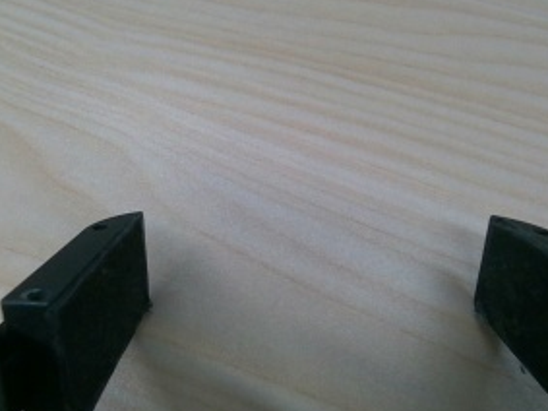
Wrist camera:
the spot at 244,94/the spot at 434,258 farther from lens - The spot at 244,94
the spot at 457,142 range from camera - 12.5 centimetres
larger camera distance the spot at 401,35 or the spot at 169,351 - The spot at 401,35
distance from camera to the spot at 272,111 - 13.1 centimetres
line length the spot at 272,111 to the spot at 401,35 - 5.8 centimetres
